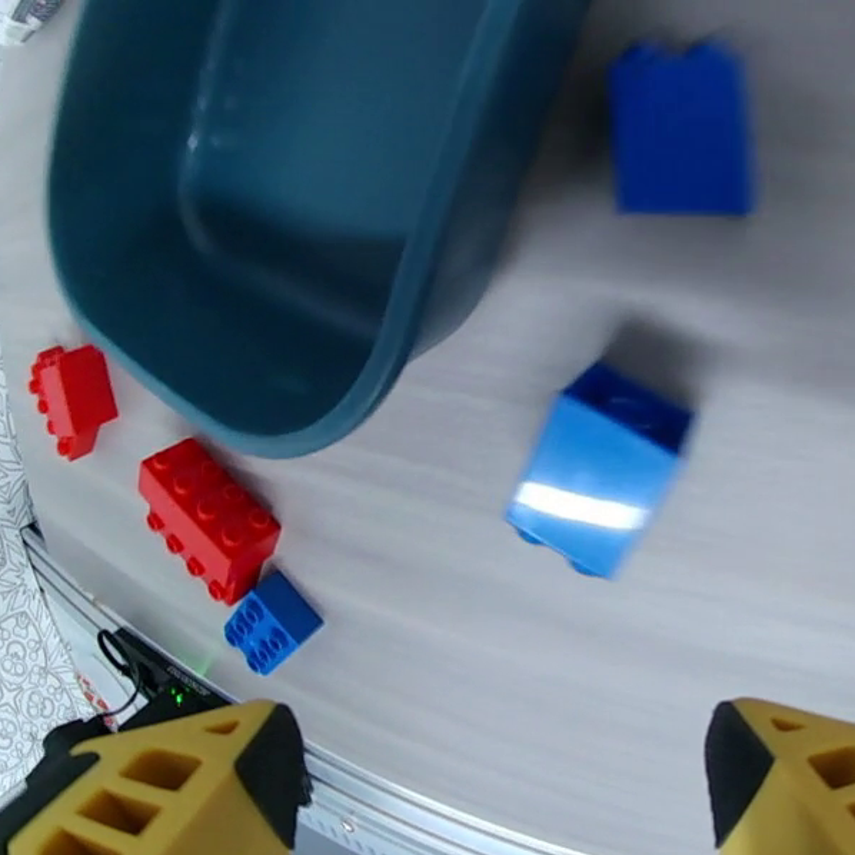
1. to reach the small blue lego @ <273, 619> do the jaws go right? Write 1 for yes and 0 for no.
0
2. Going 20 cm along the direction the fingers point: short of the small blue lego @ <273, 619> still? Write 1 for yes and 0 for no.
0
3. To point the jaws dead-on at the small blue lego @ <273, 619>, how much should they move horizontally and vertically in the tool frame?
10.3 cm left, 8.7 cm down
